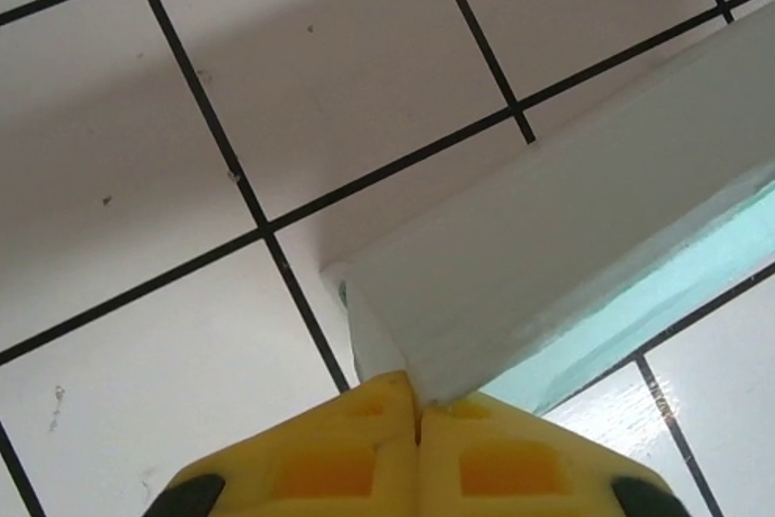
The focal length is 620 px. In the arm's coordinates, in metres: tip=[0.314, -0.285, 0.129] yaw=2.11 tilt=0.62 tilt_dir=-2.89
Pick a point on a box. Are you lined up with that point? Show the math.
Box: pixel (642, 196)
Going straight down, the gripper lands at: (339, 329)
Error right in the image ≈ 0.046 m
Error up in the image ≈ 0.034 m
Image right, in the arm's axes = (cos(yaw), sin(yaw)) = (cos(2.11), sin(2.11)) = (-0.513, 0.858)
Image up, in the arm's axes = (-sin(yaw), cos(yaw)) = (-0.858, -0.513)
Move = error right × image right + error up × image up = 0.046 × (-0.513, 0.858) + 0.034 × (-0.858, -0.513) = (-0.053, 0.022) m
Goal = tip + move = (0.314, -0.285) + (-0.053, 0.022) = (0.261, -0.263) m
Distance to move = √((-0.053)² + 0.022²) = 0.057 m
Lined up (within 0.02 m)? 0.057 ≥ 0.02, so no
